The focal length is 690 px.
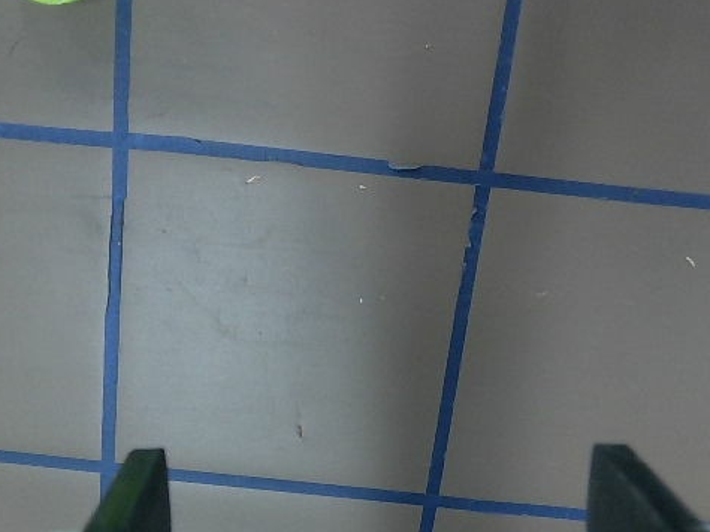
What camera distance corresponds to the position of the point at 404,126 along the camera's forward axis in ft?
1.512

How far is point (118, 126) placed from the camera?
45.2 cm

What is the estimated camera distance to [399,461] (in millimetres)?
498

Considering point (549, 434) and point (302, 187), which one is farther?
point (549, 434)

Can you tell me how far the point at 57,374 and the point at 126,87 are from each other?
0.673ft

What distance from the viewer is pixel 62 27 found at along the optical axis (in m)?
0.441

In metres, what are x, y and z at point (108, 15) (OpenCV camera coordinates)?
(-0.158, -0.160, 0.441)

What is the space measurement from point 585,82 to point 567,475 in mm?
275

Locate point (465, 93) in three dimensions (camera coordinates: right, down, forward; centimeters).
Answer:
(7.2, -11.2, 45.9)

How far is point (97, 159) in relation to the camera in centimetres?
45.5

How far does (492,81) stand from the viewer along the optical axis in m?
0.458

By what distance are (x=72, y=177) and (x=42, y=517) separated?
25.4cm

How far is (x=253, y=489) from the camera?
0.499 metres

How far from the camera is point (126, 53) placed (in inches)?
17.54

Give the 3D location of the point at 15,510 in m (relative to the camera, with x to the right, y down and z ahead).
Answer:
(-0.252, 0.181, 0.495)

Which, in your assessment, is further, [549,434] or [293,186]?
[549,434]

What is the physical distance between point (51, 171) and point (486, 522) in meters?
0.396

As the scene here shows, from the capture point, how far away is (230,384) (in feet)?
1.591

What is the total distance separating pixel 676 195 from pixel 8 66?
1.472 ft

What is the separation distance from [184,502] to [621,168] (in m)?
0.386
